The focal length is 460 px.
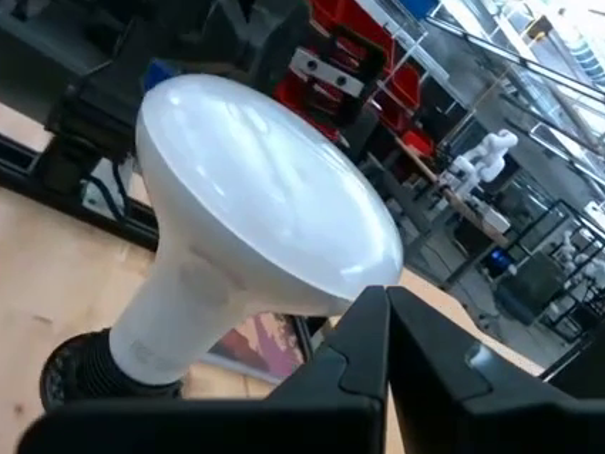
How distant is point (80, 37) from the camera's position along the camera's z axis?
2470 millimetres

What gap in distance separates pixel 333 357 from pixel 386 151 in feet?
13.210

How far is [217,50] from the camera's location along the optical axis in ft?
0.693

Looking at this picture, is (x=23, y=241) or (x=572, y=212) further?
(x=572, y=212)

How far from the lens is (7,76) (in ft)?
7.131

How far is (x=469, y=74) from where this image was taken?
4.709 metres

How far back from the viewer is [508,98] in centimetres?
478.0

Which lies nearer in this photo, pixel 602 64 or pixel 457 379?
pixel 457 379

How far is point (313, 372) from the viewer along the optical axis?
65mm

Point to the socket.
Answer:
(83, 372)

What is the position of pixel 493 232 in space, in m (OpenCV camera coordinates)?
(1.417, 0.042, 3.306)

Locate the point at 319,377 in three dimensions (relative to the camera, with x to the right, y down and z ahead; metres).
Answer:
(0.002, 0.021, 0.063)

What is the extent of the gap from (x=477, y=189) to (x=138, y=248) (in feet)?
10.115

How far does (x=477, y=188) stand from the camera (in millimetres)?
3279

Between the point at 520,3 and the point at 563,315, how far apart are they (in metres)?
3.215

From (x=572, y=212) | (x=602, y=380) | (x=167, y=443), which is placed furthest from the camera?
(x=572, y=212)

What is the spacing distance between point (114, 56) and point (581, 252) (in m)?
5.207

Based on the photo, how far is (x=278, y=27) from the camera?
21.2cm
